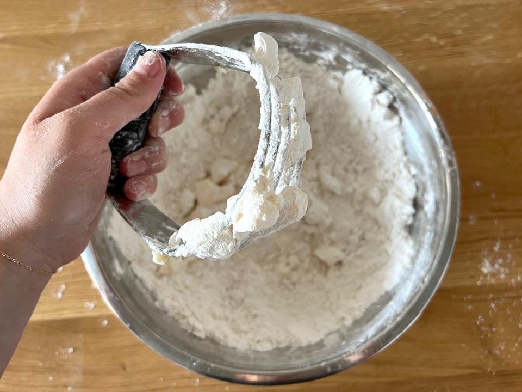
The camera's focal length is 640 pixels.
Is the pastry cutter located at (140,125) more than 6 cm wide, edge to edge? Yep
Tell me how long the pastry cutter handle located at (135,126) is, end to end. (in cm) 10.7 cm
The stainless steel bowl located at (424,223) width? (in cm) 26.9 cm
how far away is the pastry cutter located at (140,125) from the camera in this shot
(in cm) 45.7 cm
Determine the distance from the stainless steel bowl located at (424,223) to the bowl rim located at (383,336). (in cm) 9.2 cm
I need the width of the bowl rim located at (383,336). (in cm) 26.6 cm
